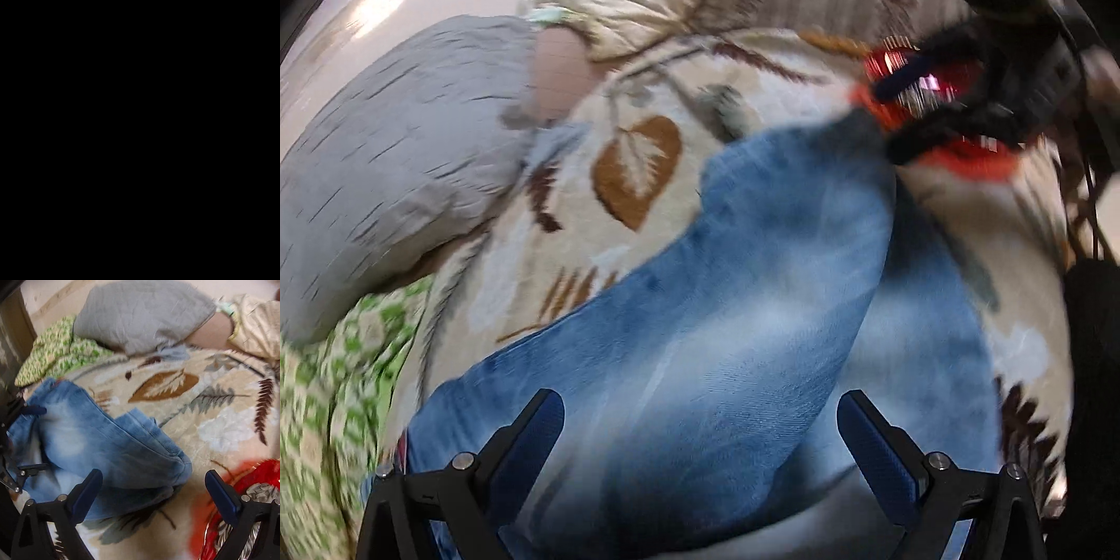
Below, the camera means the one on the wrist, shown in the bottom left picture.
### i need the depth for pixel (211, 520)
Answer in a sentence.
The depth is 0.112m.

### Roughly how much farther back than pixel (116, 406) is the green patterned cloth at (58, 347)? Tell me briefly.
Estimated 0.171m.

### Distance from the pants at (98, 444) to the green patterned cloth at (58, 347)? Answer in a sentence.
It comes to 0.571m.

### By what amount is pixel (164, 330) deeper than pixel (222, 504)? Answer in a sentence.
Pixel (164, 330) is 0.262m farther back.

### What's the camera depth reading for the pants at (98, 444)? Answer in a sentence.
The pants at (98, 444) sit about 0.170m away.

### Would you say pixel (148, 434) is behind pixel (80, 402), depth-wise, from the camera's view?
No.

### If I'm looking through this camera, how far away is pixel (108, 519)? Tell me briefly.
Close to 0.142m.

